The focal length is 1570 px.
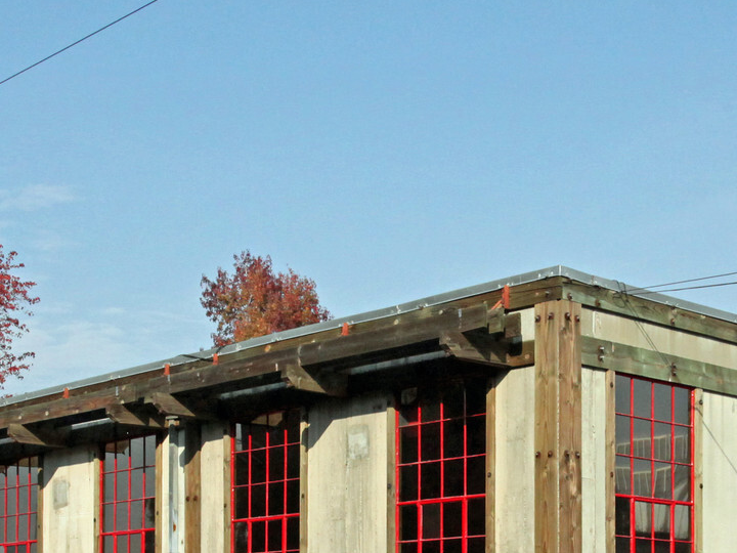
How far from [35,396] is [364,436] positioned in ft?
29.6

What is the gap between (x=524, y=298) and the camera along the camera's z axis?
18.9 metres

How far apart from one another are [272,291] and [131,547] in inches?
1402

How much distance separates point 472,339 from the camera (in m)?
18.8

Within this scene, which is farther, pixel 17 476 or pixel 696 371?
pixel 17 476

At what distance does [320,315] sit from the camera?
61141mm

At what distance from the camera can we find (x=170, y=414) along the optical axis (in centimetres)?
2414

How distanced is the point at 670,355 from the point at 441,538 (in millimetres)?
3784

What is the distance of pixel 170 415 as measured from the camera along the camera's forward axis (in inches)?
957

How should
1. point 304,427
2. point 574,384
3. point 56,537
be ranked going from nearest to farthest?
1. point 574,384
2. point 304,427
3. point 56,537

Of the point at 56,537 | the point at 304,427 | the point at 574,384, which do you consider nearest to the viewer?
the point at 574,384

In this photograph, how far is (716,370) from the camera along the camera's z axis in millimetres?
20810

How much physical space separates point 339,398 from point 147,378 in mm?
4736

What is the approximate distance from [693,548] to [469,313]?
4488 millimetres

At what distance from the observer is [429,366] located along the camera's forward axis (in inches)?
777

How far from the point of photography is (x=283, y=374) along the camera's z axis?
21451mm

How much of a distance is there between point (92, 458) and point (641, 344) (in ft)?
36.9

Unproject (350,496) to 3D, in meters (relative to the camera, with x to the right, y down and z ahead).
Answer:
(-0.25, 3.00, 21.28)

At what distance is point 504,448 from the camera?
1895cm

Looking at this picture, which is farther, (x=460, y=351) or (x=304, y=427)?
(x=304, y=427)

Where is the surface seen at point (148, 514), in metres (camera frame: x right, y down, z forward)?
(-3.58, 3.89, 25.60)

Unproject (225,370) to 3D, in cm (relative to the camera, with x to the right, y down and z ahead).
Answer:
(-204, 135, 2262)
